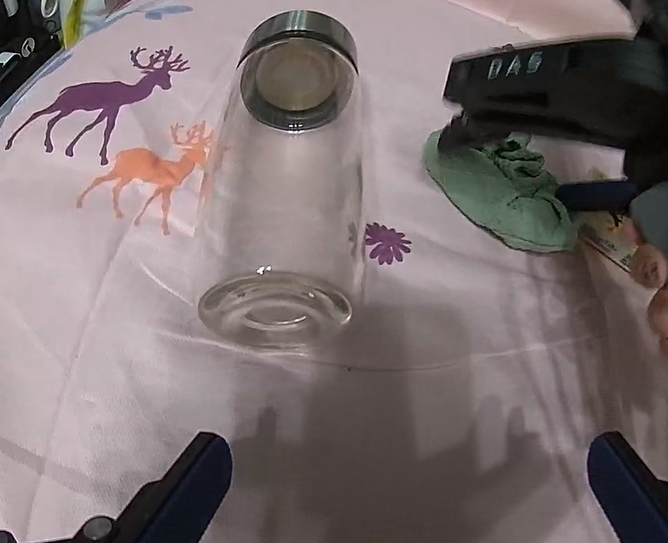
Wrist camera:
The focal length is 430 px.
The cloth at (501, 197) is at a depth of 220 millimeters.
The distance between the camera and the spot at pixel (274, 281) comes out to 133 millimeters.
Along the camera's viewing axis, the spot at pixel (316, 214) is 211 millimeters out.
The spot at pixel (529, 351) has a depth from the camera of 188 millimeters.
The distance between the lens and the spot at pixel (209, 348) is 164 millimeters.
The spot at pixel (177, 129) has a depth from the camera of 224 millimeters.
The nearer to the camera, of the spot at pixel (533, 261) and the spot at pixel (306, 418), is the spot at pixel (306, 418).
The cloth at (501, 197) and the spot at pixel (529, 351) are 87 millimeters apart.
